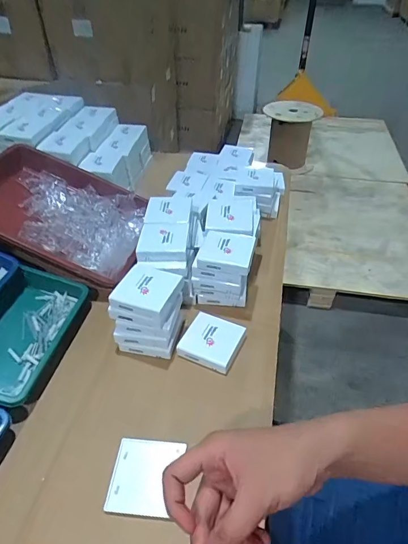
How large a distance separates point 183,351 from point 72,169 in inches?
18.94

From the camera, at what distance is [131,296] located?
56.6 cm

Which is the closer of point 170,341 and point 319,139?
point 170,341

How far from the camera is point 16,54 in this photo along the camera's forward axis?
1.44 meters

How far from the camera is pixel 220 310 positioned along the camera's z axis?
2.280ft

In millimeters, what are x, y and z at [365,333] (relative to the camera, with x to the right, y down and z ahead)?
(715, 273, 1702)

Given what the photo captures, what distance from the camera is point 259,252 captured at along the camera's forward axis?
805 mm

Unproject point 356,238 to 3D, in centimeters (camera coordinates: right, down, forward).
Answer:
(77.3, -16.8, 194.2)

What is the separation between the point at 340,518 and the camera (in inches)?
16.37

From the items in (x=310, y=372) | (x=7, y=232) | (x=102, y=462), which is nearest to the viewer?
(x=102, y=462)

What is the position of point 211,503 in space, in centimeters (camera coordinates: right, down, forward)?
(0.6, 19.1, 31.6)

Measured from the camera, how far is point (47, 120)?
34.34 inches

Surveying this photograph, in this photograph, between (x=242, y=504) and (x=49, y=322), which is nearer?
(x=242, y=504)

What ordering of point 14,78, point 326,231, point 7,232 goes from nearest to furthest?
point 7,232 < point 14,78 < point 326,231

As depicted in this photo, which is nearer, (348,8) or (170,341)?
(170,341)

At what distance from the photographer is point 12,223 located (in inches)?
28.93

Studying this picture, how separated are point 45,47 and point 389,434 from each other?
5.256ft

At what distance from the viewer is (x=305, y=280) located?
1637 mm

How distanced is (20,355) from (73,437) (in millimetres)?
153

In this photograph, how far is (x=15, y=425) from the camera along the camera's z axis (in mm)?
530

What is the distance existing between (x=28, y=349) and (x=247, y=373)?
362 millimetres

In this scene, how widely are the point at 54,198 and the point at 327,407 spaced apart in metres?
1.08

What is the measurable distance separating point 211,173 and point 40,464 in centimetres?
70.4
